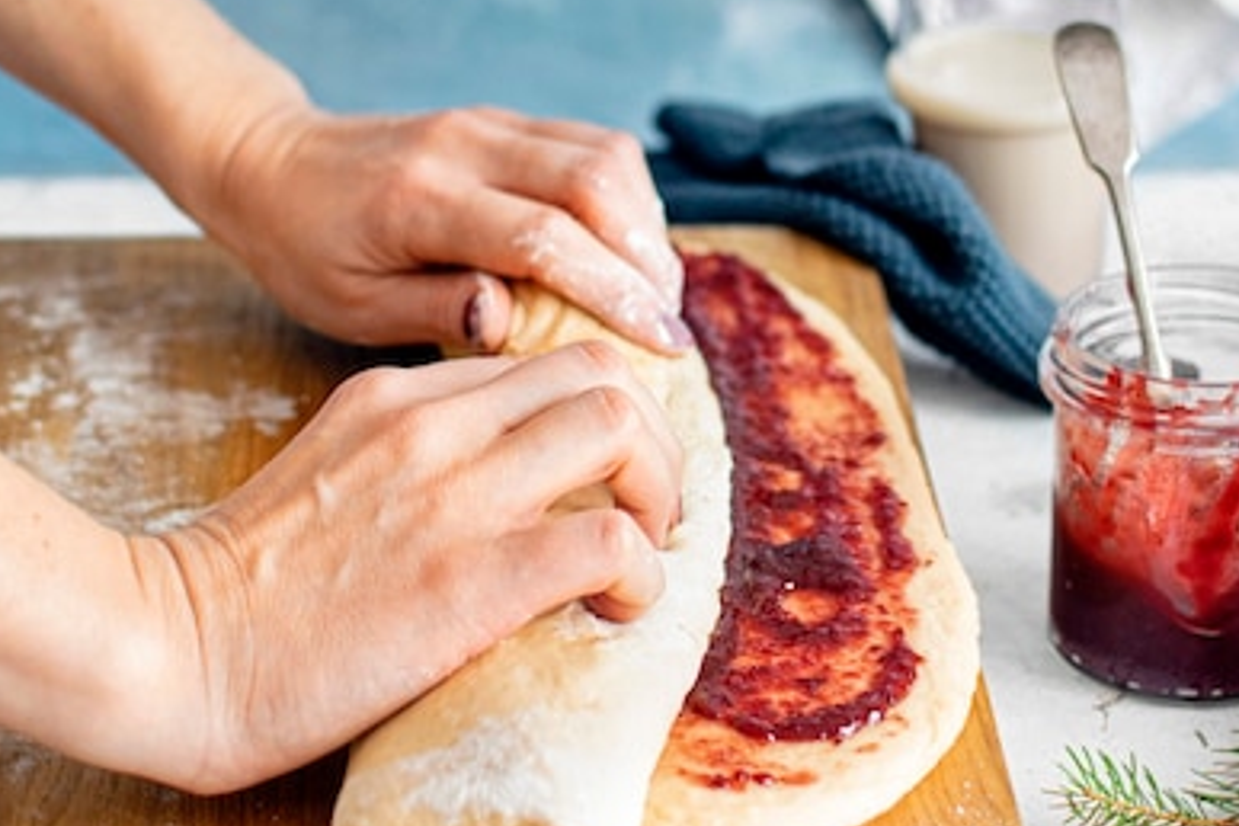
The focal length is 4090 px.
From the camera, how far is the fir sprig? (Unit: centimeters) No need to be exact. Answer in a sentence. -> From where the picture was taken, the fir sprig is about 110 centimetres away.
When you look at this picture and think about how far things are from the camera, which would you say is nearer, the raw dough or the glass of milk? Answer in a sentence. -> In this photo, of the raw dough and the glass of milk, the one closer to the camera is the raw dough.
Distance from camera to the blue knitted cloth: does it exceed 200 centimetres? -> no
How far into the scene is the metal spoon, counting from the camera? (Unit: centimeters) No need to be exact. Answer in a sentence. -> In camera coordinates, the metal spoon has a depth of 124 centimetres.
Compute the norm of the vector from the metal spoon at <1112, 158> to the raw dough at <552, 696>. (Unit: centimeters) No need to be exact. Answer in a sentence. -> The metal spoon at <1112, 158> and the raw dough at <552, 696> sit about 29 centimetres from each other.
